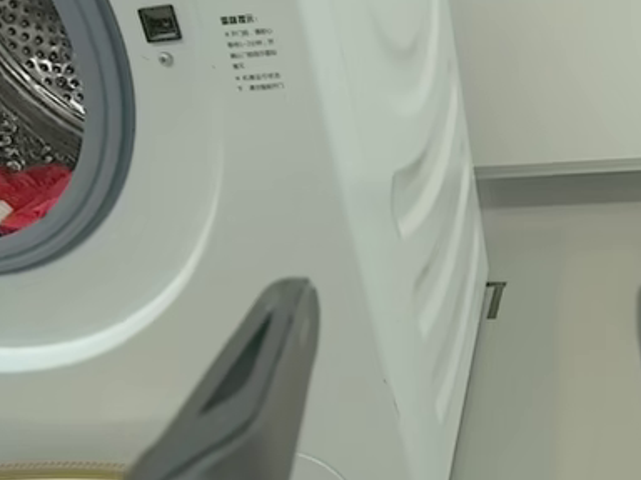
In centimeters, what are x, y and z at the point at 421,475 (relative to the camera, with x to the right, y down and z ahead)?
(7.9, 18.7, 64.7)

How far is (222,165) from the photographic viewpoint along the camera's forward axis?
53.4 cm

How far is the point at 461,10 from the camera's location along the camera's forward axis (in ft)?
3.481

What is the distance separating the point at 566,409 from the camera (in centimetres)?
82.5

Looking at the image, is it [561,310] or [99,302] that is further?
[561,310]

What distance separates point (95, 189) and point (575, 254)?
704mm

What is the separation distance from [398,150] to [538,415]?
354 millimetres

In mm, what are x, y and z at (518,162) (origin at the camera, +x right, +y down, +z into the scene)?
(278, -113, 1153)

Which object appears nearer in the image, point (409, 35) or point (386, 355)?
point (386, 355)

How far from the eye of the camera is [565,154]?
1.128 meters

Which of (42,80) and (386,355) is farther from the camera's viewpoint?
(42,80)

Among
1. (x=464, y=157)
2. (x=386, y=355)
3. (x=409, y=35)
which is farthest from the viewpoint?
(x=464, y=157)

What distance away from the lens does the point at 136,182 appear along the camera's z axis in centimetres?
58.2

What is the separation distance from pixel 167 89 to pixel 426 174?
271 mm

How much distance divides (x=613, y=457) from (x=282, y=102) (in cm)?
48.3

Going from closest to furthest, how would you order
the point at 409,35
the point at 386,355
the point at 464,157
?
the point at 386,355, the point at 409,35, the point at 464,157

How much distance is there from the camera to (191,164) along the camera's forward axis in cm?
55.9

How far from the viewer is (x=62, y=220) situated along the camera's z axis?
61.0 centimetres

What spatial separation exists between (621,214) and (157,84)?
2.668ft

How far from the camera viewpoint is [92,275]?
0.630 meters

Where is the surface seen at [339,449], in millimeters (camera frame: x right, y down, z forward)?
(14, 162, 642)

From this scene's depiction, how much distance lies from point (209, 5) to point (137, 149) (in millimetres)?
123

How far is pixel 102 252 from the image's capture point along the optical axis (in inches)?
24.33
